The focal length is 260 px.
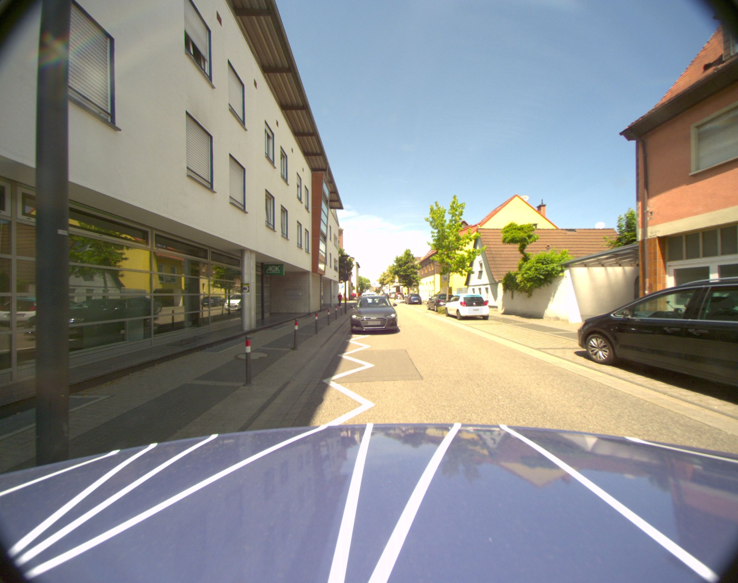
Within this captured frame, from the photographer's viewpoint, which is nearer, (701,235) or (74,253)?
(74,253)

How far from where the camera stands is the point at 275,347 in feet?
26.0

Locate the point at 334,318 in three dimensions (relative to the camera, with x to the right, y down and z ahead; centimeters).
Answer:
(-236, 157, 1700)

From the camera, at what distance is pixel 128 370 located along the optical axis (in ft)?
15.9

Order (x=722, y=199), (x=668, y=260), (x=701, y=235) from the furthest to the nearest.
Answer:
(x=668, y=260), (x=701, y=235), (x=722, y=199)

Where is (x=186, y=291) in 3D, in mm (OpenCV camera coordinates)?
(-6280, -105, 8850)

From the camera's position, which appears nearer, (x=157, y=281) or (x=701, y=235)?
(x=701, y=235)

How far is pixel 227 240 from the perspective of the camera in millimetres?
7503

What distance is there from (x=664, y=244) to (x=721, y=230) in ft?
4.95

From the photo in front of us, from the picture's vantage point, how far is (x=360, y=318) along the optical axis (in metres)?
9.54

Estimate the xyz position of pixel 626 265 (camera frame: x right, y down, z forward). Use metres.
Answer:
(11.56, -1.29, 11.69)

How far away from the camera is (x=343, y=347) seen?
8.11 m

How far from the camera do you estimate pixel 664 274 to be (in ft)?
27.1

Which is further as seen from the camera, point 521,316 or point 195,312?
point 521,316

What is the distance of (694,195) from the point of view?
7288 millimetres

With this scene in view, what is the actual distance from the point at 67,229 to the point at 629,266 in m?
19.8

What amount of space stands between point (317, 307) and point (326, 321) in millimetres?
5008

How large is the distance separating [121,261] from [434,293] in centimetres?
3454

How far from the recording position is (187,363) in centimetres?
595

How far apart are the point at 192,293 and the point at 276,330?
334cm

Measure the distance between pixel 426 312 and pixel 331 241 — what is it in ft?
40.0

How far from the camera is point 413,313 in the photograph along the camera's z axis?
20160 mm

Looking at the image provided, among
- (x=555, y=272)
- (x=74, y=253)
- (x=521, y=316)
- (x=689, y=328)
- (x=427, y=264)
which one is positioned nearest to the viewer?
(x=689, y=328)
